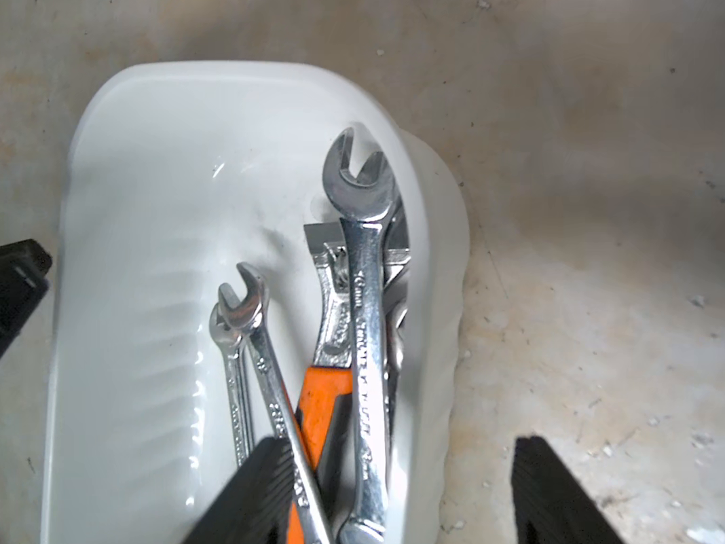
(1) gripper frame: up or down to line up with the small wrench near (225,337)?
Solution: Down.
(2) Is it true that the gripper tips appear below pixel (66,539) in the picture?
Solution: No.
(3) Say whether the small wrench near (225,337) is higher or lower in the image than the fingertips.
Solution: Higher.
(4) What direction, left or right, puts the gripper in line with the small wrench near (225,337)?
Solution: Left.
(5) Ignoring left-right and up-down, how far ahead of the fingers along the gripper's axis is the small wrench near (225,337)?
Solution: 0.096 meters.
